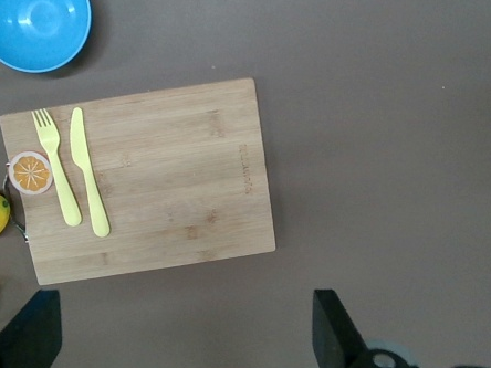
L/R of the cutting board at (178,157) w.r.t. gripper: Left
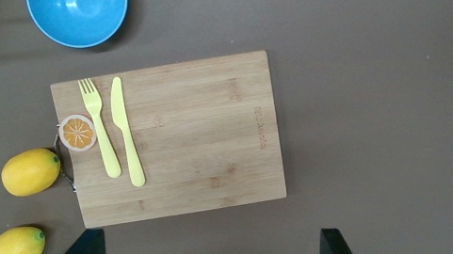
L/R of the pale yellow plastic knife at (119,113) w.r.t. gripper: Left
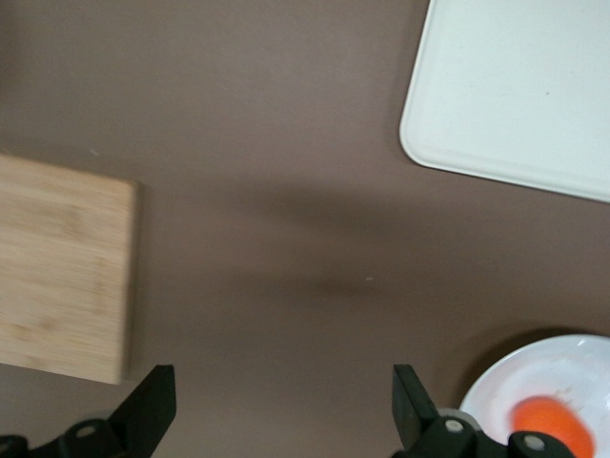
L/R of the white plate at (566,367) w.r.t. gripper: Right
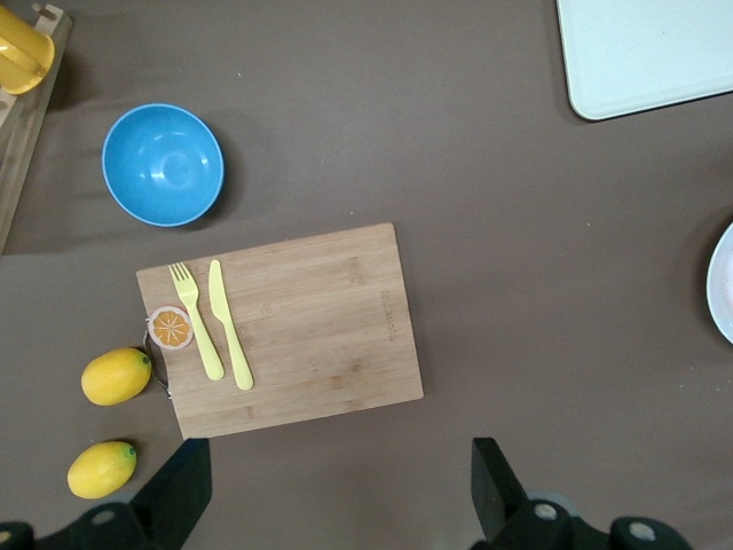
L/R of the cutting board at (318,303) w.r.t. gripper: Left
